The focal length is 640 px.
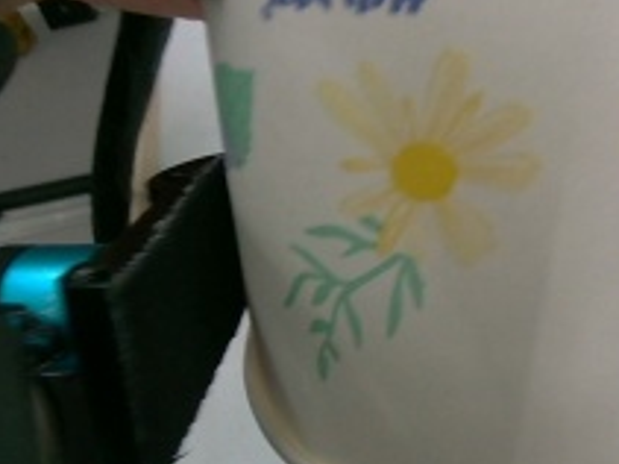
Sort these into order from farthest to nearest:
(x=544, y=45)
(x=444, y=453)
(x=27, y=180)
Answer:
(x=27, y=180), (x=444, y=453), (x=544, y=45)

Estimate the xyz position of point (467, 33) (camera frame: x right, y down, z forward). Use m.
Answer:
(0.017, -0.021, 0.065)

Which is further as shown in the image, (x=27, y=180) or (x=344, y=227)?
(x=27, y=180)

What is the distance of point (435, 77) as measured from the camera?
0.07m

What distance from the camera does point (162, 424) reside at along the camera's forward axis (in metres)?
0.08

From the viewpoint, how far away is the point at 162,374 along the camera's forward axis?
0.272 ft

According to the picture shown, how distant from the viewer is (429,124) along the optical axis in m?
0.07

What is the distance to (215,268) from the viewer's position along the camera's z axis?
0.10 m

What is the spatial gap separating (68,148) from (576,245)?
1.70 meters

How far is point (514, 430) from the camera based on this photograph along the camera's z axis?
81 millimetres

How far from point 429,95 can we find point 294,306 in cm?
3.5

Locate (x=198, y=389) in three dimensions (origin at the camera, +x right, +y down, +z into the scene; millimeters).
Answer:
(-15, 22, 93)

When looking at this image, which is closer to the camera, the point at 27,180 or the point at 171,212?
the point at 171,212

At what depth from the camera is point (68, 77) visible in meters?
1.97

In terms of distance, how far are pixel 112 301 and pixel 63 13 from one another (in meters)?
2.42

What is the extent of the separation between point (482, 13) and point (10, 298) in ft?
0.22

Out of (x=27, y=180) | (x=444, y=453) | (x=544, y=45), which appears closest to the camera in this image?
(x=544, y=45)

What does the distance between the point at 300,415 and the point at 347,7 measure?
5.9 centimetres

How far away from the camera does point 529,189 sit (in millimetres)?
70

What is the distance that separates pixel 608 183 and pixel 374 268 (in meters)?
0.03

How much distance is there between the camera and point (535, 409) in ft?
0.26

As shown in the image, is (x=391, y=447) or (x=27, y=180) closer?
(x=391, y=447)

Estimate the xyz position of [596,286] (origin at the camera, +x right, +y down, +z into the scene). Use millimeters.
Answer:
(35, 7, 74)
